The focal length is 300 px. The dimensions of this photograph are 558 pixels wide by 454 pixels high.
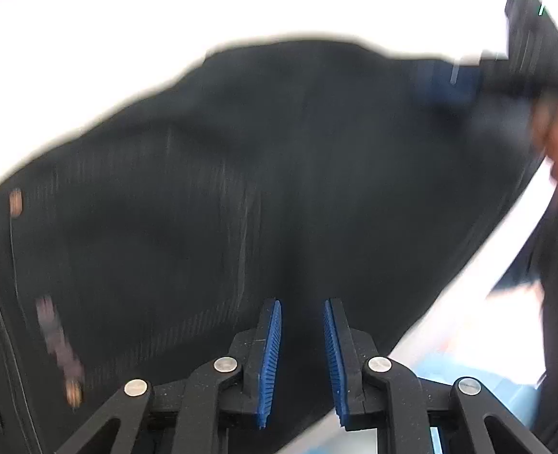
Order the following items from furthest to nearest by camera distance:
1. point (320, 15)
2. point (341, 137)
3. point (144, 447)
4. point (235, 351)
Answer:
point (320, 15) → point (341, 137) → point (235, 351) → point (144, 447)

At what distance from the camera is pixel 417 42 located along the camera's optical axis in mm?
370

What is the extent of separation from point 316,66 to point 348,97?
4.1cm

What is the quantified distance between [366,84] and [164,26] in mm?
250

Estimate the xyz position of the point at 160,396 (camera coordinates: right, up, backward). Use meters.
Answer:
(-0.032, -0.043, -0.064)

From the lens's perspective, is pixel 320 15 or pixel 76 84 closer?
pixel 76 84

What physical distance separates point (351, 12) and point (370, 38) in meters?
0.082

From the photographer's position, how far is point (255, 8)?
0.321m

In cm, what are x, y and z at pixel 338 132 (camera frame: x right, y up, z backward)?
(3.9, 6.3, -18.8)

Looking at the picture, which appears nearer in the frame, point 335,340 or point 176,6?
point 335,340

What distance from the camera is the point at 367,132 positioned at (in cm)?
18.9

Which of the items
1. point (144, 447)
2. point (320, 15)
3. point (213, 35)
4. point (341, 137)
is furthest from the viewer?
point (320, 15)

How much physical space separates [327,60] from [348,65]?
0.018 m

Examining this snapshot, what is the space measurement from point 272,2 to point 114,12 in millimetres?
226

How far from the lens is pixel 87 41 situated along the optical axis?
9.88 inches

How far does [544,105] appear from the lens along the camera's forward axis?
16.0 centimetres

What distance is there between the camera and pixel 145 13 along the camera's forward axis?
28.6 cm

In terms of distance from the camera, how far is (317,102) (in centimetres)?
19.9

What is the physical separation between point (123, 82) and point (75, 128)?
2.57 inches

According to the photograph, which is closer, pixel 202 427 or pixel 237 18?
pixel 202 427

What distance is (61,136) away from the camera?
0.641ft

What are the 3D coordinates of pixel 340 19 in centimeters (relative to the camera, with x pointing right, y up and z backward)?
(8.2, 30.3, -34.9)

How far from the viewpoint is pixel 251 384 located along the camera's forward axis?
6.8cm
